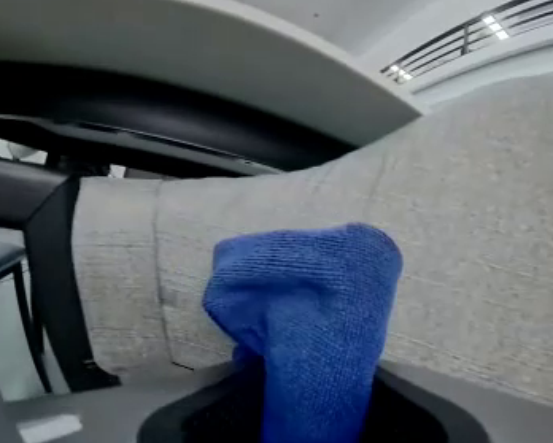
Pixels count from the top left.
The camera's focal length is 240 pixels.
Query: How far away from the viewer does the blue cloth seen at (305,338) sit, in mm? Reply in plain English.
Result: The blue cloth seen at (305,338) lies at roughly 68 mm from the camera.
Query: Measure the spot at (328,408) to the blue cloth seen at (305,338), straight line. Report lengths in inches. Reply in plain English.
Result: The real-world distance between the spot at (328,408) and the blue cloth seen at (305,338) is approximately 1 in.
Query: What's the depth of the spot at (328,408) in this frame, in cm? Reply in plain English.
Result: From the lens, the spot at (328,408) is about 6 cm away.
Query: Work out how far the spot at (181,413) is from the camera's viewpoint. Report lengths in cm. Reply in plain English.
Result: The spot at (181,413) sits 6 cm from the camera.
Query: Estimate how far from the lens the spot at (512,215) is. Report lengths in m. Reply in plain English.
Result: From where the picture was taken, the spot at (512,215) is about 0.09 m away.
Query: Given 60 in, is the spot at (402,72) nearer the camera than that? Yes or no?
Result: No.
